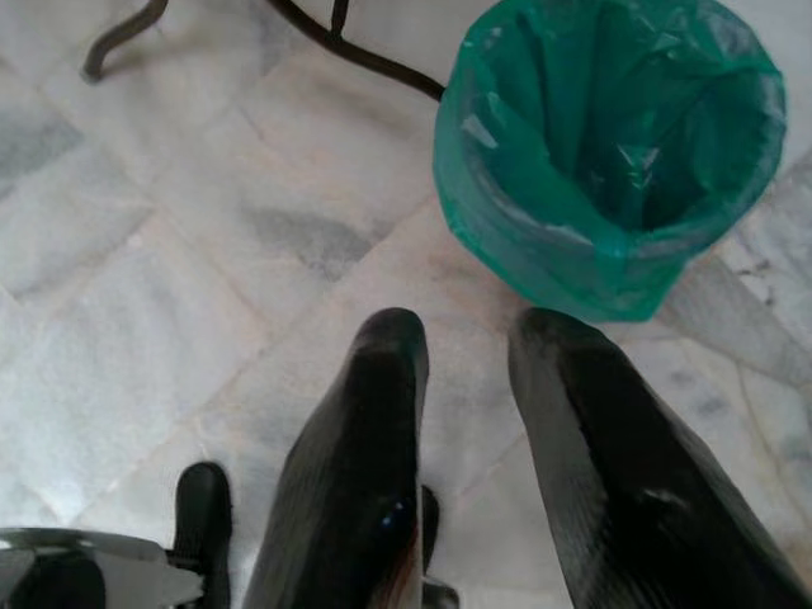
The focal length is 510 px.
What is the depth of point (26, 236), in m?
0.761
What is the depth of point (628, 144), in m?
0.558
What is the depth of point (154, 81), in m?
0.800
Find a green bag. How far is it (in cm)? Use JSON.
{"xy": [610, 130], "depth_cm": 54.4}
